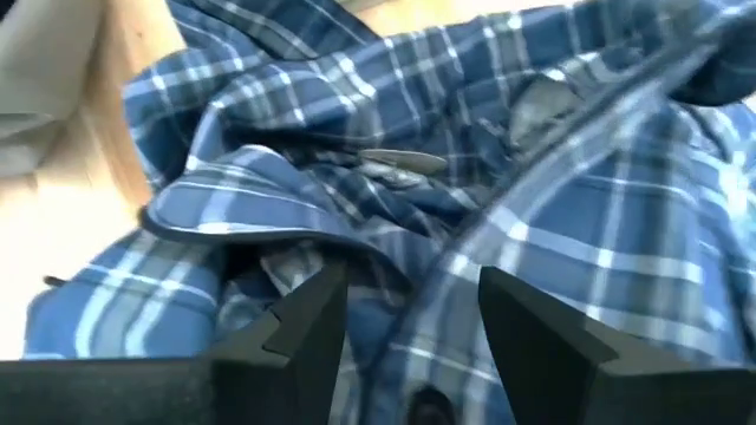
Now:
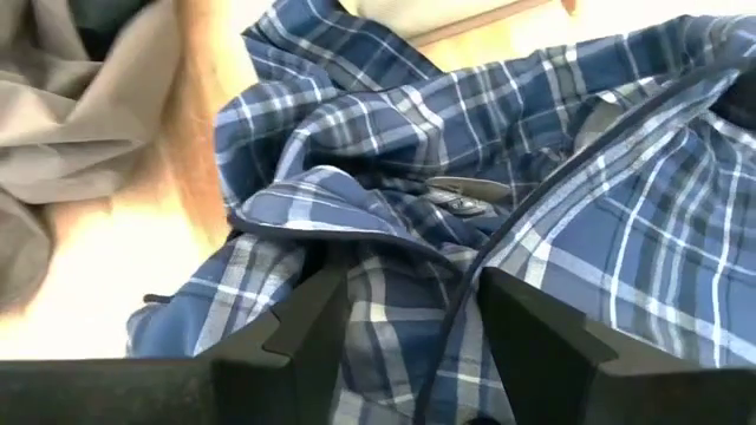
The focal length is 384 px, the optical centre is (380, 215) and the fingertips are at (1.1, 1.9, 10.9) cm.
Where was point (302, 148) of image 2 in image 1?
[217, 122]
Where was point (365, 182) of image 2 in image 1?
[297, 156]
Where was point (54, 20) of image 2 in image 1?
out of view
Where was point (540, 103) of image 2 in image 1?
[480, 72]
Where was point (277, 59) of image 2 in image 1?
[200, 24]
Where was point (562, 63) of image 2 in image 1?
[505, 30]
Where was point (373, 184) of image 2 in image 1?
[306, 158]
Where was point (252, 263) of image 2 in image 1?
[154, 250]
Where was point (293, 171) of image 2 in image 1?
[210, 149]
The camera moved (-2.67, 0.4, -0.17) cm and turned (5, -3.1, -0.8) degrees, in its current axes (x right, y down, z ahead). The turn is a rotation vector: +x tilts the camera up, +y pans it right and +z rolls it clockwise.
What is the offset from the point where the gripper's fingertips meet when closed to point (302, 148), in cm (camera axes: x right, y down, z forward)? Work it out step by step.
Same point in image 1: (217, 122)
Lens distortion: small
Without the rotation = (217, 122) rotated by (-5, 3.1, 0.8) degrees = (245, 156)
Disparity in x = 245 - 302 = -57 px
Pixels from centre = 245 - 380 = -135 px
Depth = (focal length * move right - pixels from centre * move ahead) / disparity = (384 * (-2.67) - (-135) * (-0.17)) / (-57) = (-1025.28 - 22.95) / (-57) = -1048.23 / (-57) = 18.4 cm
Right of the camera = (x - centre x) * depth / focal length = (302 - 380) * 18.4 / 384 = -3.7 cm
Down from the camera = (y - centre y) * depth / focal length = (148 - 215) * 18.4 / 384 = -3.2 cm
Offset = (right, down, depth) - fingertips = (-3.7, -3.2, 18.4) - (1.1, 1.9, 10.9) = (-4.8, -5.1, 7.5) cm
Between the fingers? no
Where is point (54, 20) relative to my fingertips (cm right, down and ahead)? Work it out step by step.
Same point in image 1: out of view, so can't triangulate
Depth: about 20.7 cm
Right of the camera: about -17.8 cm
Down from the camera: about -10.6 cm
Offset = (right, down, depth) - fingertips = (-17.8, -10.6, 20.7) - (1.1, 1.9, 10.9) = (-18.9, -12.5, 9.8) cm
Between the fingers? no
